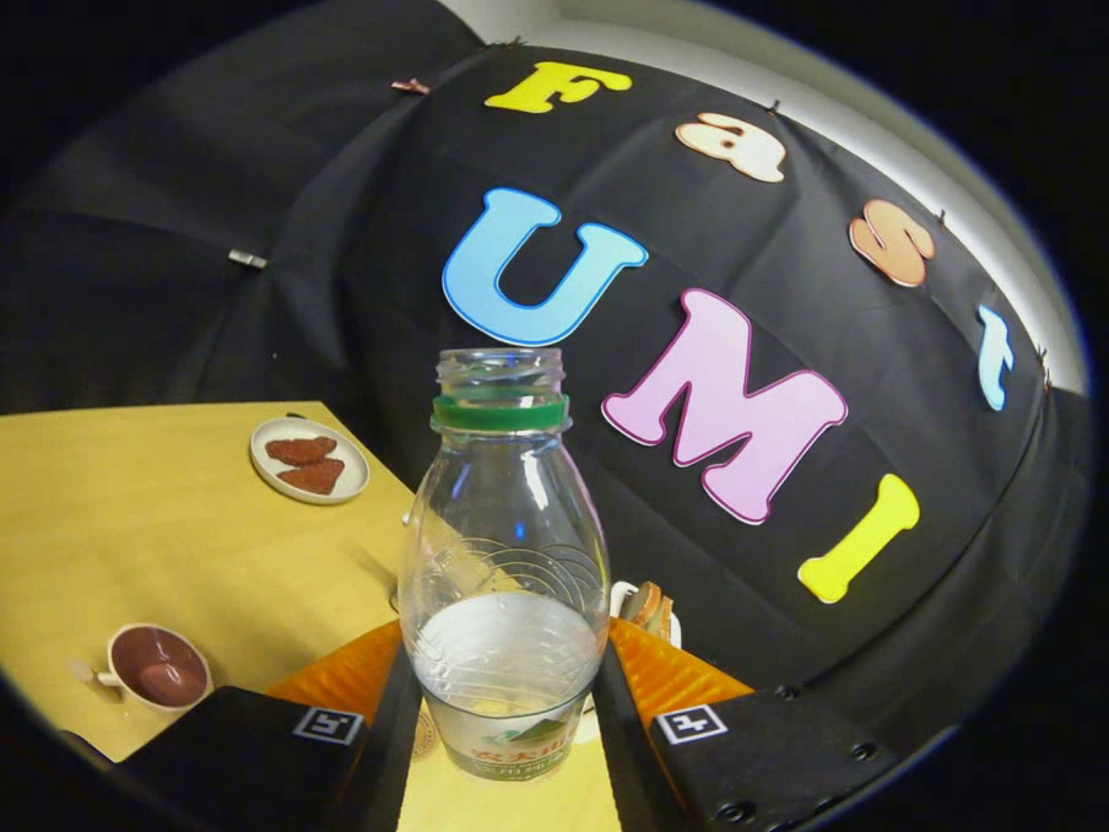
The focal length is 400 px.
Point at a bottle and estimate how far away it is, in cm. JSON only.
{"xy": [503, 584], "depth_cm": 8.8}
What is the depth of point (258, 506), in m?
0.482
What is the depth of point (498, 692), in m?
0.090
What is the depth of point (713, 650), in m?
0.607
